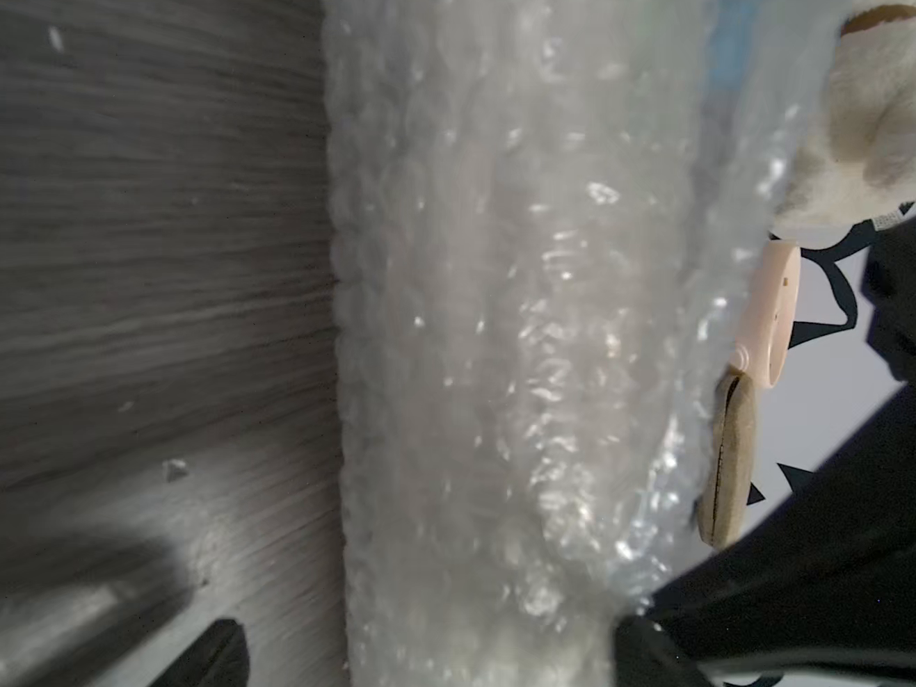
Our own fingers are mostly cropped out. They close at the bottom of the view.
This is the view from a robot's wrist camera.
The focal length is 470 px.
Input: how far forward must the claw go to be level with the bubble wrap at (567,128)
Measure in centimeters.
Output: approx. 1.2 cm
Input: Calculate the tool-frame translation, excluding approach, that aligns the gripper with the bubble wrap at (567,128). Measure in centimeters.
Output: right: 2.2 cm, up: 8.9 cm
